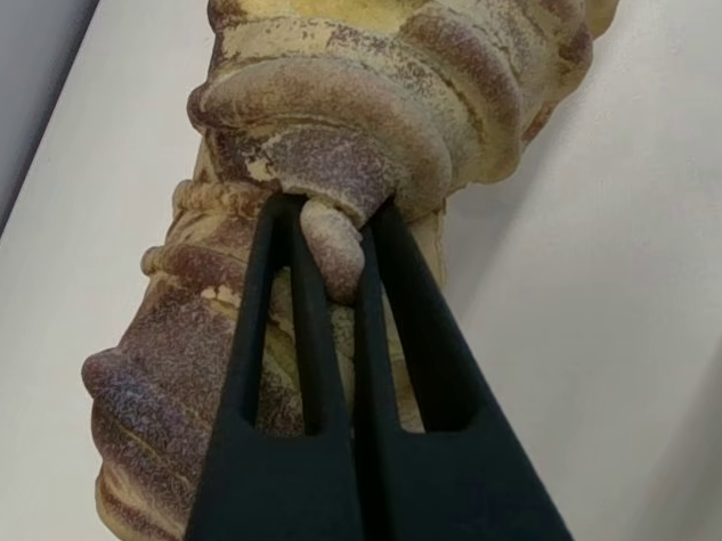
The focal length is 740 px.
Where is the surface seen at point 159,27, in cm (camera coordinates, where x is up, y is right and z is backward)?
(7.7, -6.4, -22.3)

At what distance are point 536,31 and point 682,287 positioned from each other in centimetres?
10.8

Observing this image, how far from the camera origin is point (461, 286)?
21.0cm

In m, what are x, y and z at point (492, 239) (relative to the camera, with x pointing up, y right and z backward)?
(0.009, 0.035, -0.207)

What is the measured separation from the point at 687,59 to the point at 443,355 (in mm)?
143

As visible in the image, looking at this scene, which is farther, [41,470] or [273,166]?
[41,470]

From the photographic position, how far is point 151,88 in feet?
0.738

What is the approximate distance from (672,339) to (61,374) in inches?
7.30

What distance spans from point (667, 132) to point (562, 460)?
90 mm

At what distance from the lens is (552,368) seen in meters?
0.206

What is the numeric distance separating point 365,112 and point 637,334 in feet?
0.419

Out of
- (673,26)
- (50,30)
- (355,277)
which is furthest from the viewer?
(50,30)

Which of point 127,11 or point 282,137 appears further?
point 127,11

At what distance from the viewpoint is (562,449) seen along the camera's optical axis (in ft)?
0.679

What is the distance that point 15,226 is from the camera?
0.239m

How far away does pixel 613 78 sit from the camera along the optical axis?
0.197 m

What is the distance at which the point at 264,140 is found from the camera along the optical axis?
0.105 meters

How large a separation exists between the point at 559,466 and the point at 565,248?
5.9cm

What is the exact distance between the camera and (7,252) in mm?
240

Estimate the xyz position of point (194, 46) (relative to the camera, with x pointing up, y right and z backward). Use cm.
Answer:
(7.0, -5.2, -22.1)

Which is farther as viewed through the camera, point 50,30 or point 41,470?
point 41,470

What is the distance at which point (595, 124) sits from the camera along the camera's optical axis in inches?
7.84

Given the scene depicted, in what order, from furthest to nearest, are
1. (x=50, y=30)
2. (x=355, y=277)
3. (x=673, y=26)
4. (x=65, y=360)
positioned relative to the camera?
(x=65, y=360) > (x=50, y=30) > (x=673, y=26) > (x=355, y=277)
